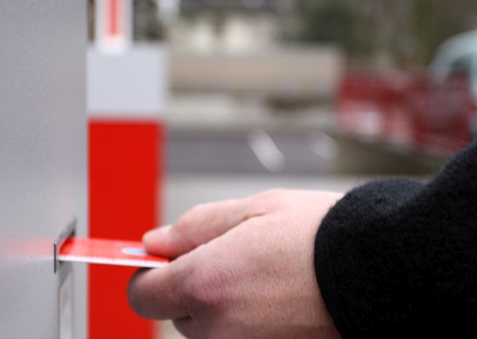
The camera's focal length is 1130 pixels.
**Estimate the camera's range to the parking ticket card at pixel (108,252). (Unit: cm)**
Depth: 57.9 cm.

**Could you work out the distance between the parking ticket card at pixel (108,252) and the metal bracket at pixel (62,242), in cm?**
Around 3.1 cm, point to point.

